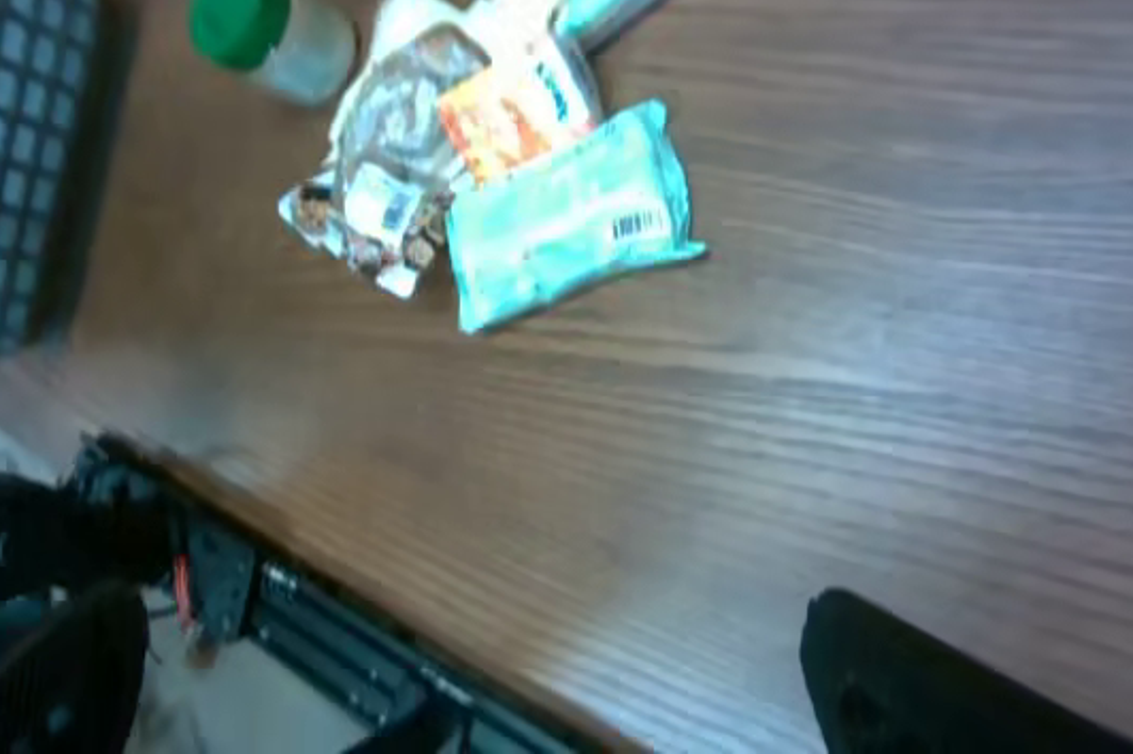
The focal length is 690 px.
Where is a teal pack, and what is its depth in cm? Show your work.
Location: (576, 222)
Endpoints: (452, 254), (683, 175)
Size in pixels = √((683 − 452)² + (254 − 175)²) = 244 px
True size ≈ 12.0 cm
Distance from the camera = focal length × true size / size in pixels = 690 × 12.0 / 244 = 33.9 cm
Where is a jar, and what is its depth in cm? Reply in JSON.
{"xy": [267, 30], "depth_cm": 40.0}
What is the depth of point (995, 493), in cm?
25.6
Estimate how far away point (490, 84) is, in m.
0.346
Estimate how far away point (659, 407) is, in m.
0.329
